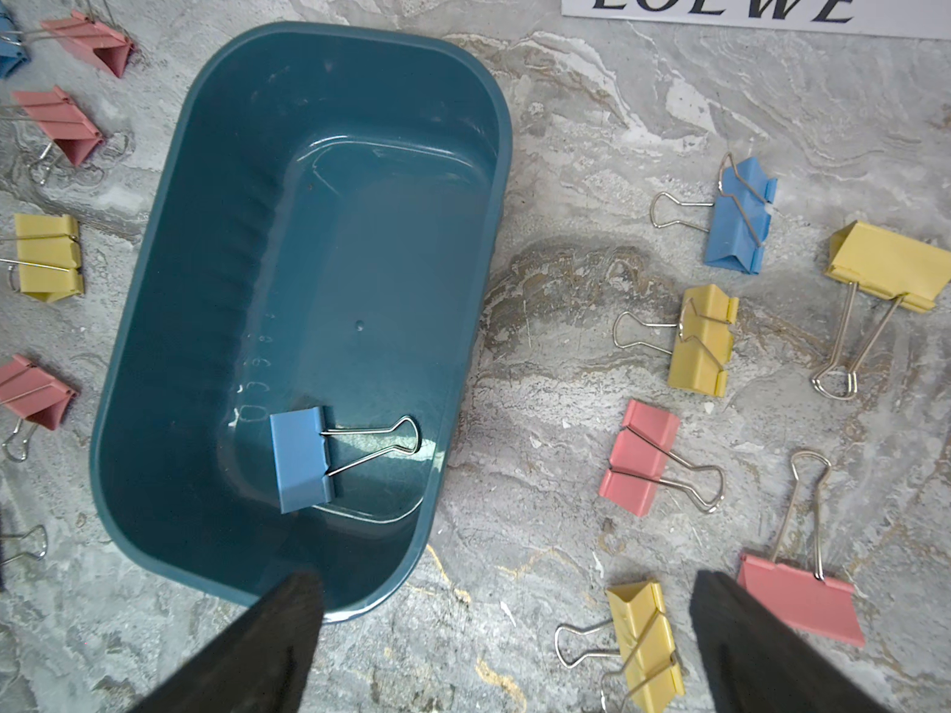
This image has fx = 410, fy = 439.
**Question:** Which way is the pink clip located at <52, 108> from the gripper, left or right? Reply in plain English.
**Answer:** To line up with the pink clip located at <52, 108>, the gripper must shift left.

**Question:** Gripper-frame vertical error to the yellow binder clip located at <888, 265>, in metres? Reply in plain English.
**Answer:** The up/down move of the end effector in its own frame that lines it up with the yellow binder clip located at <888, 265> is 0.036 metres up.

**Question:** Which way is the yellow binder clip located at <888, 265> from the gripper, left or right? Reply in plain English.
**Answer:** To line up with the yellow binder clip located at <888, 265>, the gripper must shift right.

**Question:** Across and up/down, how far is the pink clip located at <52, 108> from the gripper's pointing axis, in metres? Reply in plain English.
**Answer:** To center the pink clip located at <52, 108> on the tool axis, the gripper moves 0.312 metres left and 0.108 metres up.

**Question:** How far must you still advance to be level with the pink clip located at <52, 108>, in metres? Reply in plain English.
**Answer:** The forward offset of the pink clip located at <52, 108> from the gripper's fingertips along the gripper's pointing direction is 0.252 metres.

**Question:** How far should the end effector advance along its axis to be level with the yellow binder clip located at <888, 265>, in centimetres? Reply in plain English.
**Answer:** The fingertips would come level with the yellow binder clip located at <888, 265> after a forward move of 14.2 centimetres.

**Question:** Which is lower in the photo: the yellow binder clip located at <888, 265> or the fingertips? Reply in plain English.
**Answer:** In the photo, the fingertips appear lower than the yellow binder clip located at <888, 265>.

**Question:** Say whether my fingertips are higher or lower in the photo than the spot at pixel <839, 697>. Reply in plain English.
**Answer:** In the photo, the fingertips appear higher than the spot at pixel <839, 697>.

